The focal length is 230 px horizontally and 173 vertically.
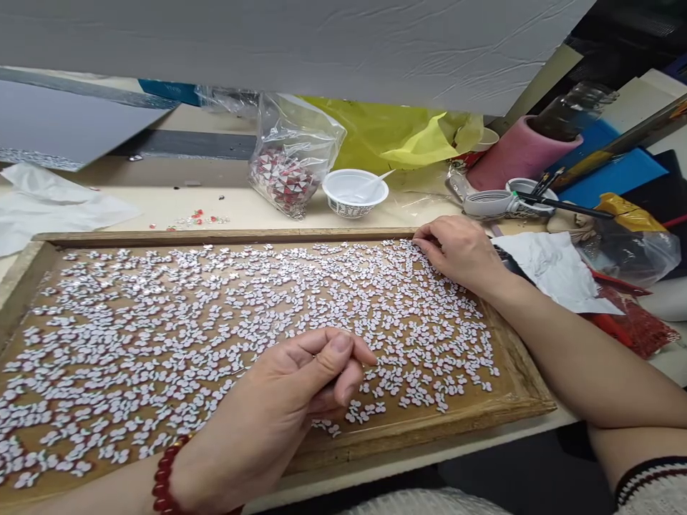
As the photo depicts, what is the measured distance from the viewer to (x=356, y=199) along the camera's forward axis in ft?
1.105

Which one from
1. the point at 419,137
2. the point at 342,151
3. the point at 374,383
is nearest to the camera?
the point at 374,383

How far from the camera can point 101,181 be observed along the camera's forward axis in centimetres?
30.6

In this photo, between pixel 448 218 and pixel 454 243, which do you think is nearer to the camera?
pixel 454 243

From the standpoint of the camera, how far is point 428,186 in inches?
15.36

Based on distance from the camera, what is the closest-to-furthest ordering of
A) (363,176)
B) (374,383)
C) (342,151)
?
(374,383), (363,176), (342,151)

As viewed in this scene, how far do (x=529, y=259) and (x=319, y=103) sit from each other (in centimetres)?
40.4

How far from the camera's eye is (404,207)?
0.351 meters

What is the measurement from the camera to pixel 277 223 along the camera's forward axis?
0.304 metres

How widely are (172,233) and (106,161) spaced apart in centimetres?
20.9

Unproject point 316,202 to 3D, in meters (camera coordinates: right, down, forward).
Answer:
(-0.040, -0.107, 0.335)

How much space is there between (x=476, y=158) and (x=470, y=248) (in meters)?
0.291

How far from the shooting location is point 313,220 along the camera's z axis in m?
0.316

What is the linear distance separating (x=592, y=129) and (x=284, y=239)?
0.486 meters

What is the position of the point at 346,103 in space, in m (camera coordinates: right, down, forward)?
(0.004, -0.300, 0.329)

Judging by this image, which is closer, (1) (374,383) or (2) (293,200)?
(1) (374,383)

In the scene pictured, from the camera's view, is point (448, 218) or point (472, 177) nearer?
point (448, 218)

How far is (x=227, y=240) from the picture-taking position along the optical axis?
10.40 inches

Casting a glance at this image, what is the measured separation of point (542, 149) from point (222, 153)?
48.0cm

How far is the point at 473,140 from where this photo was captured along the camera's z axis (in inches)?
12.77

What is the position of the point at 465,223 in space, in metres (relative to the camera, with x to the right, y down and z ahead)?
(0.141, -0.053, 0.257)

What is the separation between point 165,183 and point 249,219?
0.458 ft

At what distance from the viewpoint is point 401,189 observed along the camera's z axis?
37.5cm
